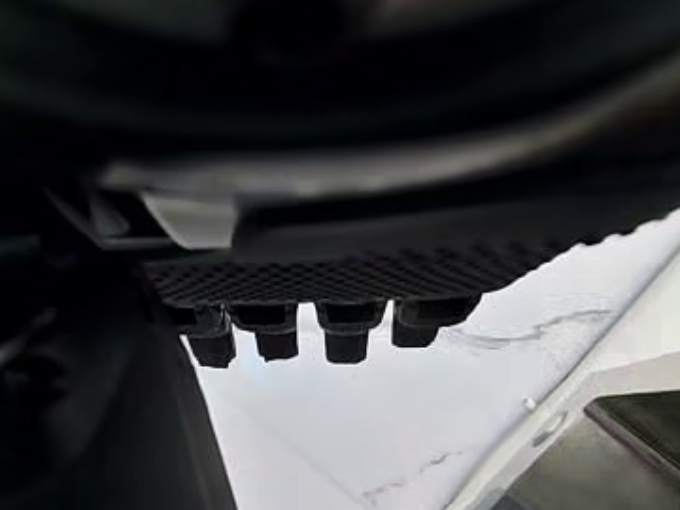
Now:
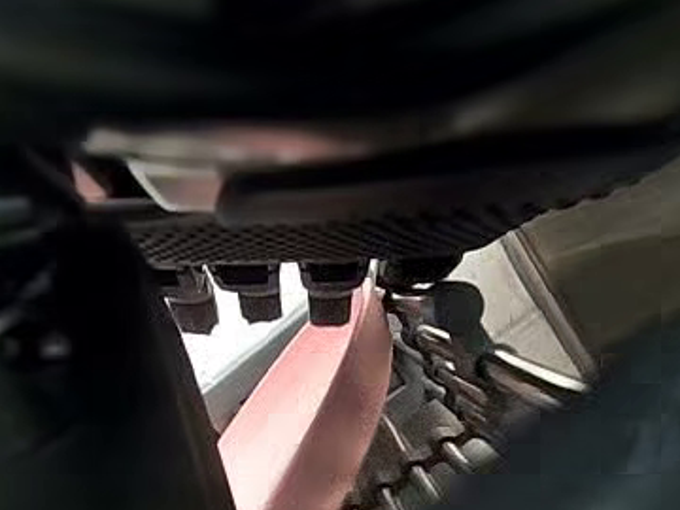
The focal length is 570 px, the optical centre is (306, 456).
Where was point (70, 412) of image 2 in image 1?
on the gripper
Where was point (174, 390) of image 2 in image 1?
on the gripper
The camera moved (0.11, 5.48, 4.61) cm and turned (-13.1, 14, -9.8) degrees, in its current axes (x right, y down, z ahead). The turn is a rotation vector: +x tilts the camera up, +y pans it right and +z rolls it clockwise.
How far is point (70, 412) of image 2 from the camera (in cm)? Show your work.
Same point in image 1: it moves with the camera, so can't triangulate
Depth ≈ 4.9 cm
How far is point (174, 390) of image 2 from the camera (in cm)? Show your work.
Same point in image 1: it moves with the camera, so can't triangulate
Depth ≈ 5.9 cm
